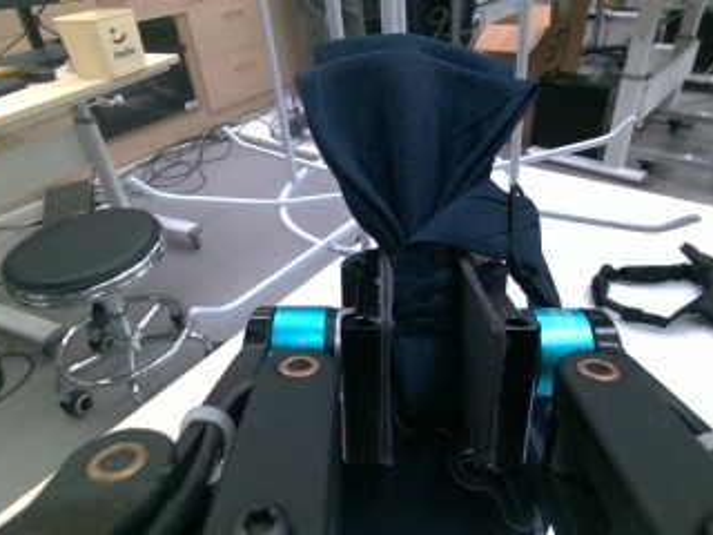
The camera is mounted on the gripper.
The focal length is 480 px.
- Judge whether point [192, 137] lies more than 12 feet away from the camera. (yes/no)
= no
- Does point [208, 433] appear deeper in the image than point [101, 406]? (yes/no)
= no
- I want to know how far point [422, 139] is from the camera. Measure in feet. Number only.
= 0.3
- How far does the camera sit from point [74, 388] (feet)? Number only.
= 4.0
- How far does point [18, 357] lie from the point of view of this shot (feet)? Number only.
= 4.6
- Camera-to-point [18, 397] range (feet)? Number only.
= 4.2
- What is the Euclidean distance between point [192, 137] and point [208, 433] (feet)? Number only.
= 9.7
